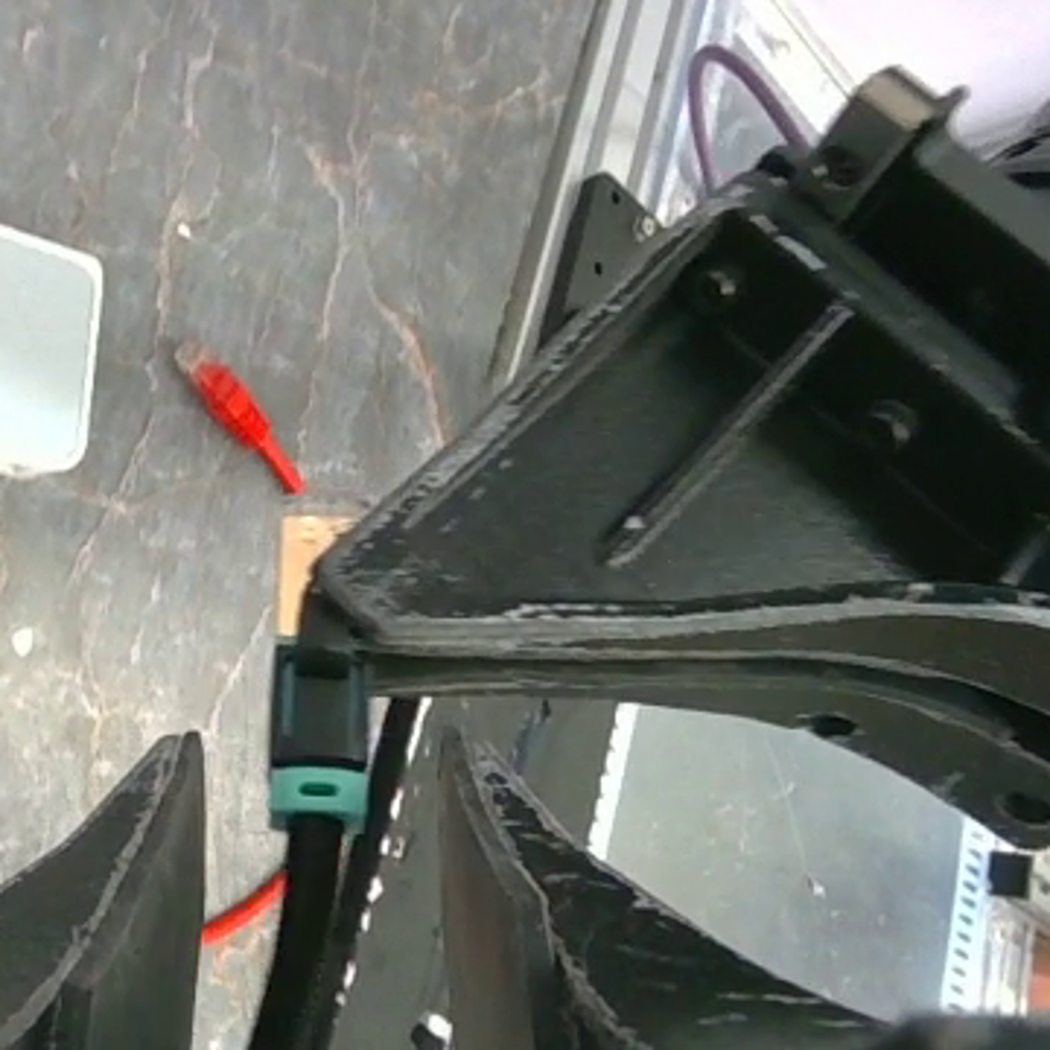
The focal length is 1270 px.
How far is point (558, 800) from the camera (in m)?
0.546
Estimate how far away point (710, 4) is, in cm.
67.2
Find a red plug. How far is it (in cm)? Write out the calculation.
Location: (220, 386)
Endpoints: (177, 349), (295, 467)
Apparent size = √((295 - 177)² + (467 - 349)²) = 167 px
True size ≈ 6.1 cm
Depth = focal length × true size / apparent size = 1270 × 6.1 / 167 = 46.4 cm
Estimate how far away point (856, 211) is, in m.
0.170
